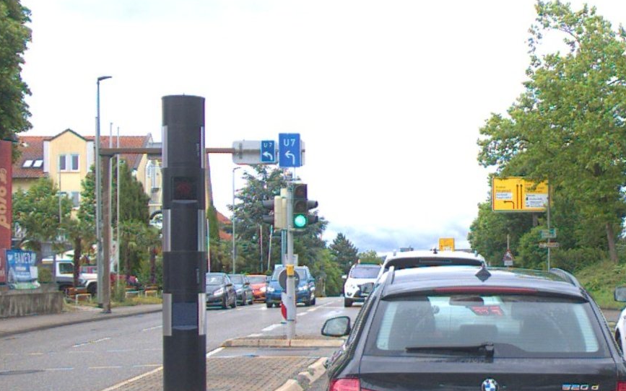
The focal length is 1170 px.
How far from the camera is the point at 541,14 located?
181 ft

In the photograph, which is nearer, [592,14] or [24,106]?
[24,106]

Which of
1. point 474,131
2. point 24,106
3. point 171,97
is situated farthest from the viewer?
point 474,131

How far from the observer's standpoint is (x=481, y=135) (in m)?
58.1

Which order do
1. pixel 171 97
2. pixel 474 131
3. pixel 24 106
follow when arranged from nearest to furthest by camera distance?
1. pixel 171 97
2. pixel 24 106
3. pixel 474 131

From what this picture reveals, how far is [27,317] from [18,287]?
1.02m

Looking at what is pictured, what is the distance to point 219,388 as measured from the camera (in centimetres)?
1309

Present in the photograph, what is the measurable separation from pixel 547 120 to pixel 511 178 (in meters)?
16.1

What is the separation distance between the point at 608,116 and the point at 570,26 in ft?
22.5

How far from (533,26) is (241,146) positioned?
19.3m

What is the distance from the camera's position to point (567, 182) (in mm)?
67023

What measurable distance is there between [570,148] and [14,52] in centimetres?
2738

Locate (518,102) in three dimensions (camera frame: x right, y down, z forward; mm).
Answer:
(9743, -4278, 54961)

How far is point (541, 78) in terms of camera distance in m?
54.1

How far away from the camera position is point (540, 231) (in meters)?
65.3

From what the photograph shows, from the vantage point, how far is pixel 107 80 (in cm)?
4764

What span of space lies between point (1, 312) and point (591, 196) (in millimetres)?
29157

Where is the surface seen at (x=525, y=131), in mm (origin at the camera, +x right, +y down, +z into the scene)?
(9838, -2864, 53659)

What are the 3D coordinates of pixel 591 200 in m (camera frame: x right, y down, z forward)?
(13.35, 0.21, 54.97)

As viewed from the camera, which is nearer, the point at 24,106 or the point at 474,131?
the point at 24,106

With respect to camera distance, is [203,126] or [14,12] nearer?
[203,126]

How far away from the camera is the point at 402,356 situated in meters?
5.61

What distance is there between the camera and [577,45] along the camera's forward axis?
53.8 meters
